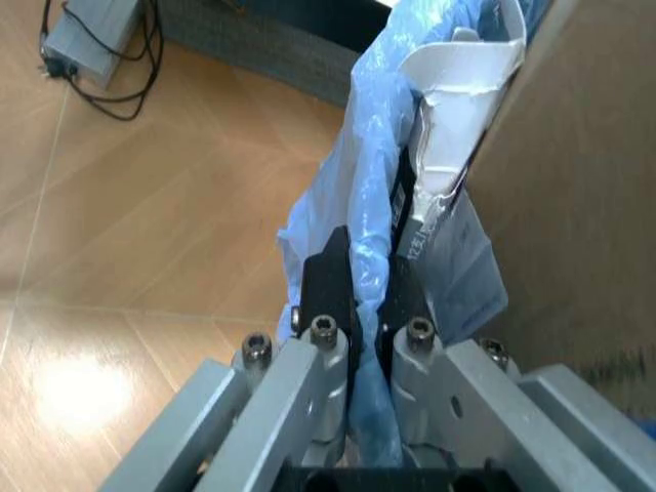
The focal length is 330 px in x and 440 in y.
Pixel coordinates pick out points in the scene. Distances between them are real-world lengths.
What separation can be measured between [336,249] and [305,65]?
3.507ft

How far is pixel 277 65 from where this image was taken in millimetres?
1086

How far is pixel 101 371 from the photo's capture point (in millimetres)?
753

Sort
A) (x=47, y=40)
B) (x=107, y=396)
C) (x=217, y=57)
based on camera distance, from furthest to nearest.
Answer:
(x=217, y=57) → (x=47, y=40) → (x=107, y=396)

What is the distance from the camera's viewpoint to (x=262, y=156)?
3.441ft

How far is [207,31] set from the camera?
39.67 inches

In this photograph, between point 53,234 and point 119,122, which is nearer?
point 53,234

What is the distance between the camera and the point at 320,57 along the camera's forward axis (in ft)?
3.560

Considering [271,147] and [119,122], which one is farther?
[271,147]

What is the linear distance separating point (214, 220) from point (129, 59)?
0.433 meters

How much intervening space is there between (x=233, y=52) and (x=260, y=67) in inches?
3.61

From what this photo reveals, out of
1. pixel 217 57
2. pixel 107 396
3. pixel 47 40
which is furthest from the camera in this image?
pixel 217 57

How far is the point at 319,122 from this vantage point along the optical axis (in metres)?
1.167

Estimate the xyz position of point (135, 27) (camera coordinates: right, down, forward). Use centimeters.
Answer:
(-57.1, -49.1, 98.8)

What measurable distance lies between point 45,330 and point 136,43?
0.643 metres

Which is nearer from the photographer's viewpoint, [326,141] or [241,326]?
[241,326]

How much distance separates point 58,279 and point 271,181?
0.565 meters

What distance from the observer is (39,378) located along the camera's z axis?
2.321 ft

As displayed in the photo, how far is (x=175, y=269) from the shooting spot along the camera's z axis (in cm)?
86.8

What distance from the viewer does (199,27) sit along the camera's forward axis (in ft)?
3.272

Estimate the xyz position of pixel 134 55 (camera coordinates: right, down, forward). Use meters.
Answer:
(-0.561, -0.417, 0.966)

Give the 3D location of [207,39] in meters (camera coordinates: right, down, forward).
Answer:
(-0.368, -0.480, 1.026)

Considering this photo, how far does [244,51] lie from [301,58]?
18.2 cm
